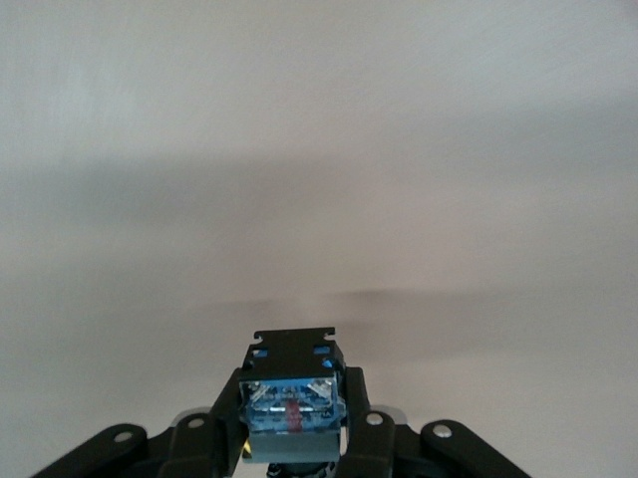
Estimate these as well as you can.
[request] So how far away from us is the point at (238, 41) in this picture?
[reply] Estimated at 16 centimetres.
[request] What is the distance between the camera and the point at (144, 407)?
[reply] Roughly 22 centimetres.
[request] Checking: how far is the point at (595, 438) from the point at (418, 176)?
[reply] Roughly 18 centimetres.
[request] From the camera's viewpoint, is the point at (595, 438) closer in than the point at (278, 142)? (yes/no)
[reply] No
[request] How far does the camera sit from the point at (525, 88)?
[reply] 16 centimetres from the camera.
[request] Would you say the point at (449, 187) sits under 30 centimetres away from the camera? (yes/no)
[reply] Yes
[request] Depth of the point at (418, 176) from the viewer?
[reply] Approximately 17 centimetres.
